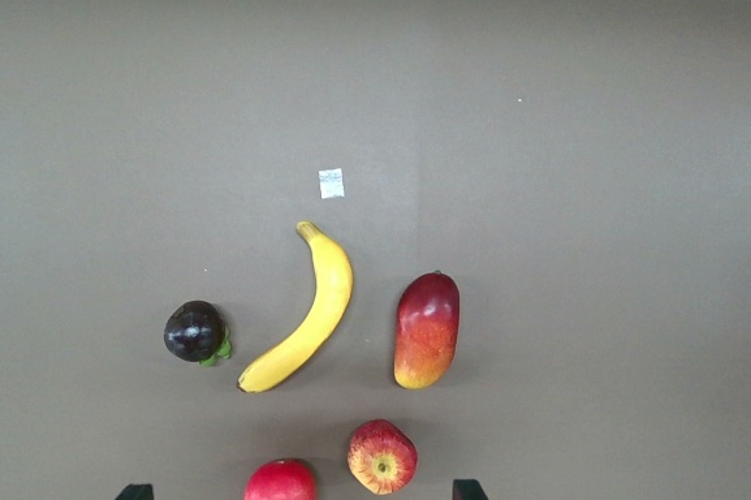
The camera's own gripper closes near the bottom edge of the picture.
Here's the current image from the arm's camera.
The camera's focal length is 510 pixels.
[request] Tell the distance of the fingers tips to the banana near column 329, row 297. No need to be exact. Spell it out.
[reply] three hundred fifty-eight millimetres
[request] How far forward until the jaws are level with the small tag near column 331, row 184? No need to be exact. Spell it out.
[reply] three hundred eighty-six millimetres
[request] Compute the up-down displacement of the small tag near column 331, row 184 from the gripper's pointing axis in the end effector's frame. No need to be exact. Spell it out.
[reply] one hundred fifty-four millimetres up
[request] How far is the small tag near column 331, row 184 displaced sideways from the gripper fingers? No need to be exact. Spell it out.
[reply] two millimetres to the right
